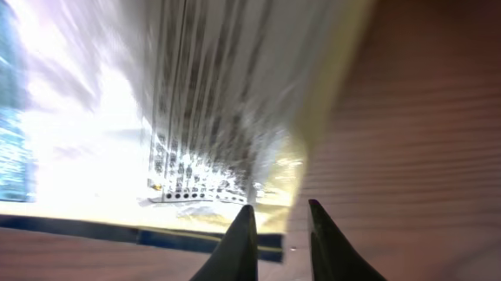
Q1. What's the left-right and up-down distance between where the gripper is pointing and the packet at 171,99? Roughly is fine.
A1. 39 mm to the left, 35 mm up

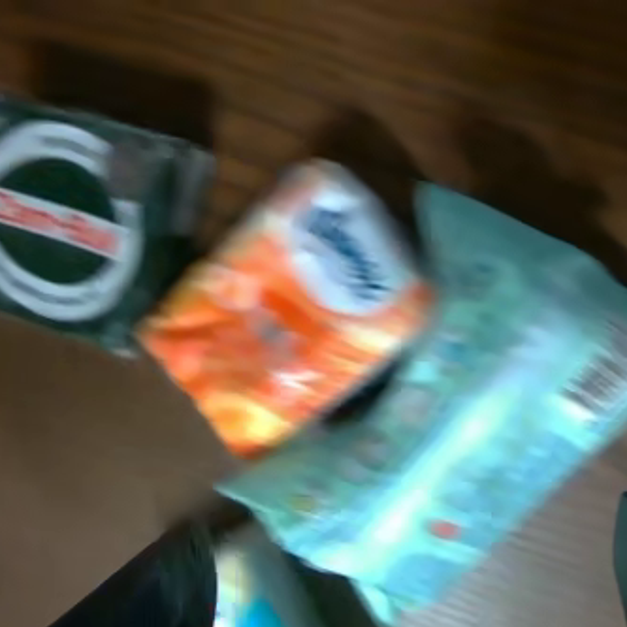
Q2. What's the left-right and up-down distance between where the gripper is pointing and the orange packet at 277,309? Roughly is fine.
A2. 31 mm to the left, 11 mm up

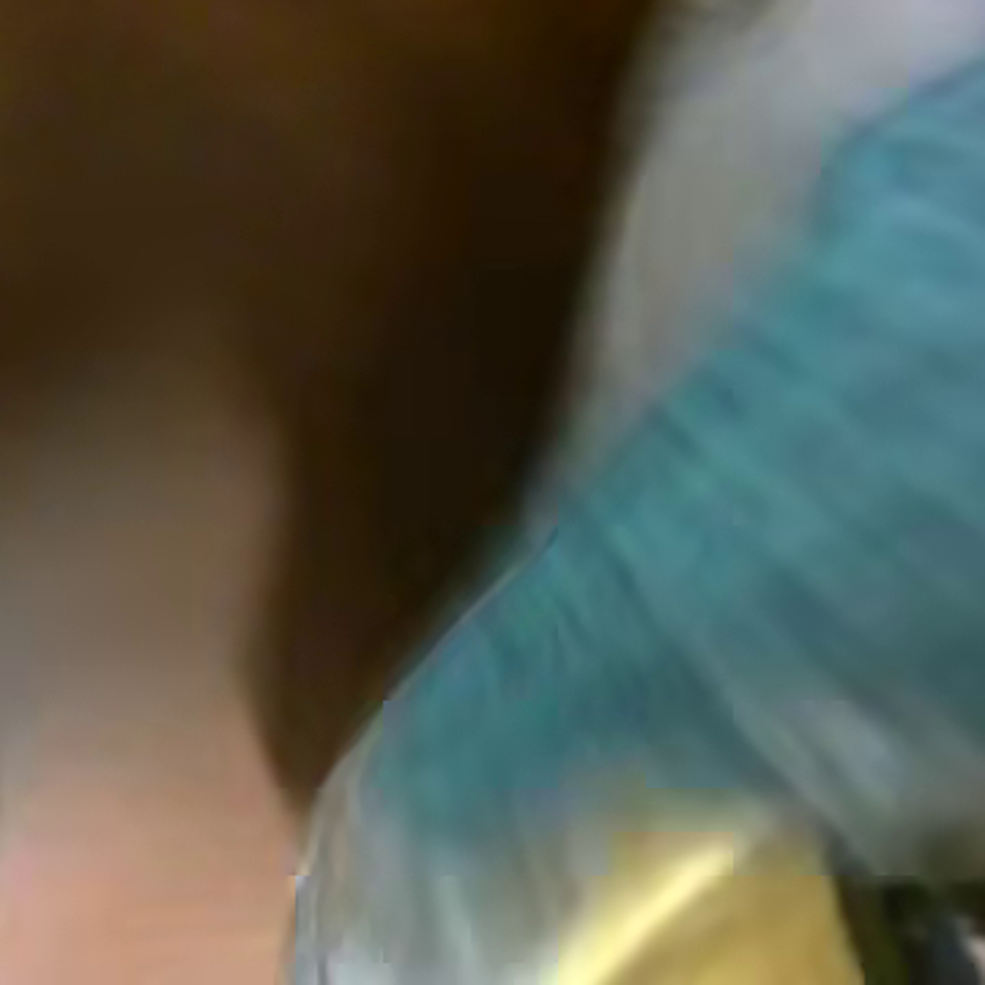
Q3. What's the left-right and up-down distance between where the gripper is pointing and the teal packet at 931,469? Roughly is fine.
A3. 49 mm to the right, 41 mm up

